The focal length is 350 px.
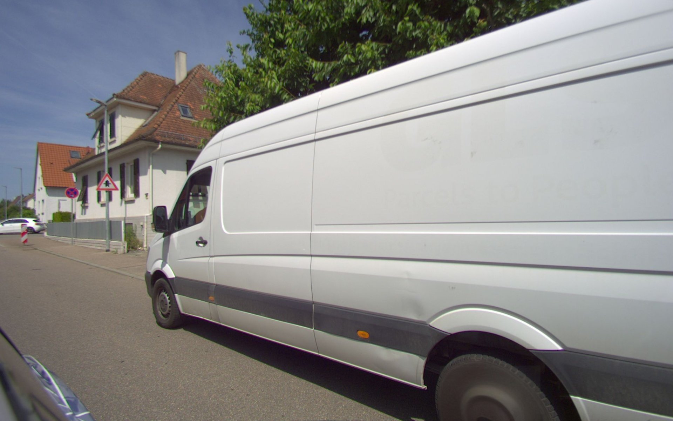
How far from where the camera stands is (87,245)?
1708 cm

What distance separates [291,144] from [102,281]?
7.78m

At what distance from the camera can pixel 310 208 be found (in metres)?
2.95

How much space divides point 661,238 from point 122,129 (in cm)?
2073

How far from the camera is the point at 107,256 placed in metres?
13.5

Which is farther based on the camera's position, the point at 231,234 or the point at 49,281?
the point at 49,281

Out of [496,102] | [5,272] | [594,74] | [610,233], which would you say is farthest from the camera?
[5,272]

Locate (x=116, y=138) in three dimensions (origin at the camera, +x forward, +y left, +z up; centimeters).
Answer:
(1792, 1098, 351)

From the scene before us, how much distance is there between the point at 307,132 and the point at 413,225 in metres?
1.28

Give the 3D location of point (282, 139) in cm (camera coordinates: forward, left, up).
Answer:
(325, 46, 63)

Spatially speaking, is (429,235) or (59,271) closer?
(429,235)

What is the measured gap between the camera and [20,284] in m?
8.00

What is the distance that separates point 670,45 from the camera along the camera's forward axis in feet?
5.14

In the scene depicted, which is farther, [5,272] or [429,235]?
[5,272]

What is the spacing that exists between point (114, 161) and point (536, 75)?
790 inches

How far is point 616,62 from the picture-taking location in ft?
5.58

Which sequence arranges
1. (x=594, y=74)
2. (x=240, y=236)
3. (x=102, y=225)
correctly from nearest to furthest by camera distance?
1. (x=594, y=74)
2. (x=240, y=236)
3. (x=102, y=225)

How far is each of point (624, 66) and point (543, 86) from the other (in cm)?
33

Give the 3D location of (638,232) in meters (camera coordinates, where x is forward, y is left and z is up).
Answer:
(1.57, -1.38, -0.10)

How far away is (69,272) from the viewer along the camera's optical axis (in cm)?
999

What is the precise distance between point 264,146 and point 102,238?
1602cm

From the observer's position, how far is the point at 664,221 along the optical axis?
1529 mm

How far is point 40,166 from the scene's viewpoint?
39.6 meters
